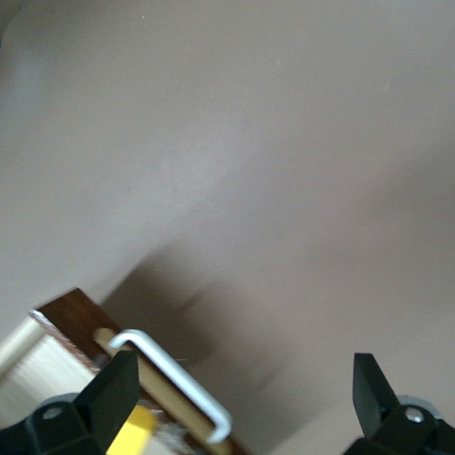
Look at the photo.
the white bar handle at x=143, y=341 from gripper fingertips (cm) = 28.9
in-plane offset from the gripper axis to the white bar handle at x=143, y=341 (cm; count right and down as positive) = -13.3, 9.5
